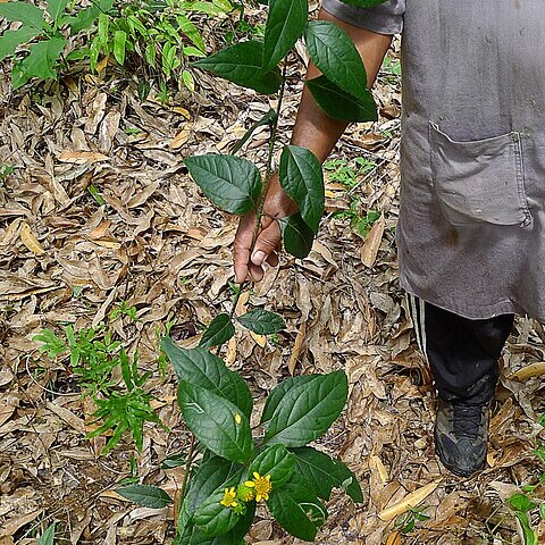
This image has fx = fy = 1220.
<question>The apron pocket — how wide is it in reality?</question>
<answer>Something like 0.19m.</answer>
<question>Tell me how far it is between the apron pocket at (479, 179) and the plant stem at (266, 186).</question>
<answer>That's roughly 0.41m.</answer>
<question>The plant stem at (266, 186) is how far from the camera?</question>
<answer>Around 1.86m.</answer>
<question>What's the physical length of the small weed at (102, 376)?</question>
<answer>It's about 0.30m long.</answer>
<question>Tell me the distance from the viewpoint to the apron pocket.</question>
<answer>I'd estimate 2.06m.</answer>
